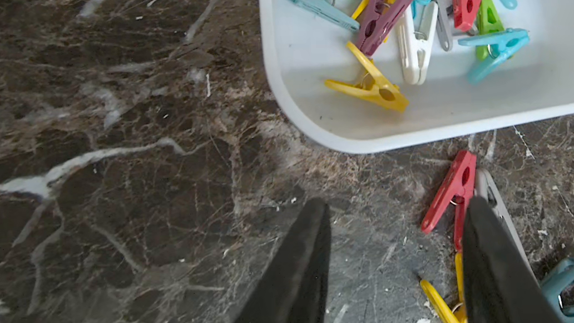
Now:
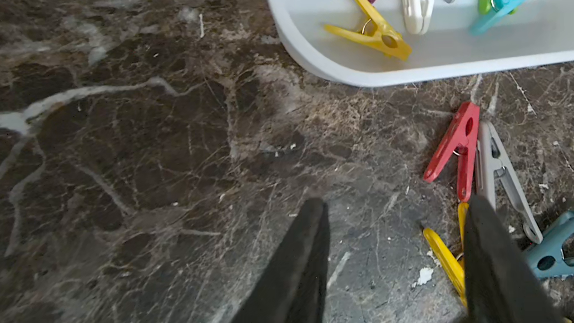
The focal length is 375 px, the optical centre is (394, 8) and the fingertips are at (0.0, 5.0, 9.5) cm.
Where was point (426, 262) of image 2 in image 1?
[423, 312]
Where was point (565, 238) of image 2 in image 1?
[565, 286]
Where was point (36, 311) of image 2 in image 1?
out of view
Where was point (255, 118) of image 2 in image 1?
[257, 173]
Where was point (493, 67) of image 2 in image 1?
[488, 119]
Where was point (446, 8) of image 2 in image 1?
[444, 56]
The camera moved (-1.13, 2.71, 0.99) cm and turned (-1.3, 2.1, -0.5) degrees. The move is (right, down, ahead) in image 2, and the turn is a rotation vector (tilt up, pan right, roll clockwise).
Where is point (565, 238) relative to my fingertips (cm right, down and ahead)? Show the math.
Same point in image 1: (565, 286)
Lens distortion: small, but non-square pixels can throw off triangulation
Estimated depth ≈ 24.4 cm
Right of the camera ≈ 11.2 cm
Down from the camera ≈ 14.1 cm
Offset = (right, down, depth) - fingertips = (11.2, 14.1, 24.4) - (0.0, 5.0, 9.5) = (11.2, 9.1, 14.9) cm
Between the fingers? no
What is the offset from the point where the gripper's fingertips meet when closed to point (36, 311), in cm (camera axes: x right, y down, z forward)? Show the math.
Same point in image 1: out of view, so can't triangulate
Estimated depth ≈ 15.1 cm
Right of the camera ≈ -14.5 cm
Down from the camera ≈ 11.5 cm
Offset = (right, down, depth) - fingertips = (-14.5, 11.5, 15.1) - (0.0, 5.0, 9.5) = (-14.5, 6.5, 5.6) cm
Between the fingers? no
